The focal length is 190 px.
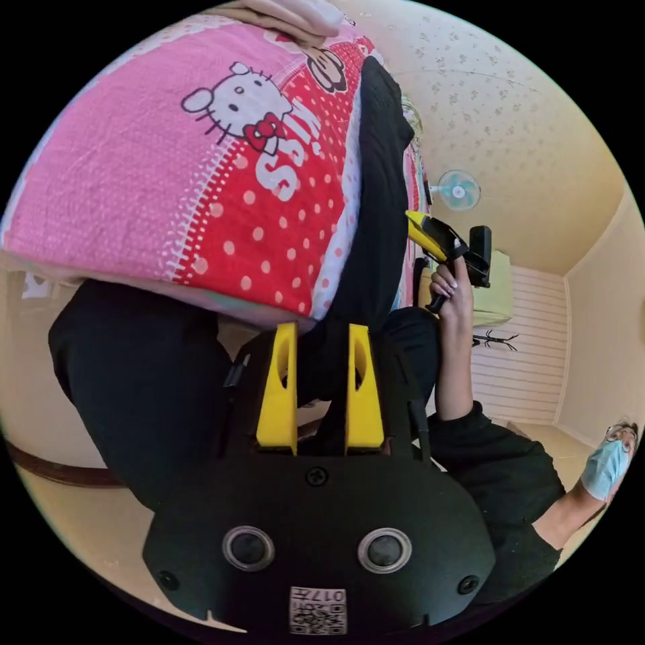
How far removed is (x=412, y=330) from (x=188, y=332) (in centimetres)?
34.8

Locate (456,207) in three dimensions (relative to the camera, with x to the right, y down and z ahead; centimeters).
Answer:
(101.6, -95.3, 108.0)

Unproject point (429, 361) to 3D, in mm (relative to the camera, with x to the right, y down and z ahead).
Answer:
(199, 60, 329)

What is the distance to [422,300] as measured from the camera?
655 millimetres

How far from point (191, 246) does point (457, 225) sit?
2.390 meters

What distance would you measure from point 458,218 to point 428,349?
6.642 ft

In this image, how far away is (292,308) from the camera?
0.461ft

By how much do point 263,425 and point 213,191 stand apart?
111 millimetres

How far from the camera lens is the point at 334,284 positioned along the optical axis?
182 millimetres

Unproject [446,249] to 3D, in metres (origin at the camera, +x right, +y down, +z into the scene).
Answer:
(0.202, -0.135, 0.264)

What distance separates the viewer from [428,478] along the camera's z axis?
1.69 inches

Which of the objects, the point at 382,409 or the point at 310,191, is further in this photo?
the point at 310,191

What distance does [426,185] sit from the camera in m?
1.071

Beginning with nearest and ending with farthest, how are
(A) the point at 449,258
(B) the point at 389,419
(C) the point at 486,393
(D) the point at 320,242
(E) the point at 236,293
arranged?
1. (B) the point at 389,419
2. (E) the point at 236,293
3. (D) the point at 320,242
4. (A) the point at 449,258
5. (C) the point at 486,393

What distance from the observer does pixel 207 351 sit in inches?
4.46

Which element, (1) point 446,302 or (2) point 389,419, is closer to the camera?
(2) point 389,419

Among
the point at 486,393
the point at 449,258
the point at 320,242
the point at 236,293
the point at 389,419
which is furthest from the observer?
the point at 486,393

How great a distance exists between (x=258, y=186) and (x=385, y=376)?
125mm

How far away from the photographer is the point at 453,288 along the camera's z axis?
289mm

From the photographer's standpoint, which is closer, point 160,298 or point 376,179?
point 160,298

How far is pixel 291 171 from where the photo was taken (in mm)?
101

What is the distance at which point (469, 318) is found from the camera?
0.925 feet

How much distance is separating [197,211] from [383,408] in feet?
0.406
